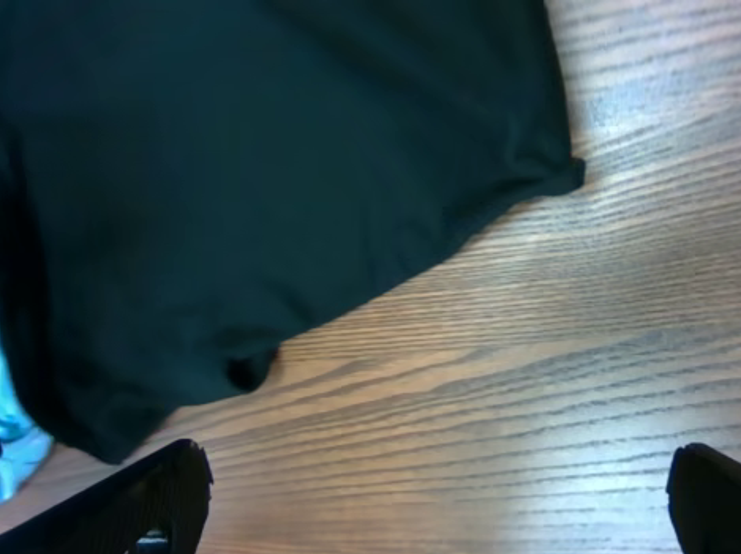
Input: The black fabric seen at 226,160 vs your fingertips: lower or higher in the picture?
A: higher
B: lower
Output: A
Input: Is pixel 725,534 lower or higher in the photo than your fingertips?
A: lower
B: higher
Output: A
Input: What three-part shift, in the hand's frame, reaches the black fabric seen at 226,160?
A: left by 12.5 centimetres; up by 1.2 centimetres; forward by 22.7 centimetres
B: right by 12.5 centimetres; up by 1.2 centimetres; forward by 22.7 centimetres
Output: A
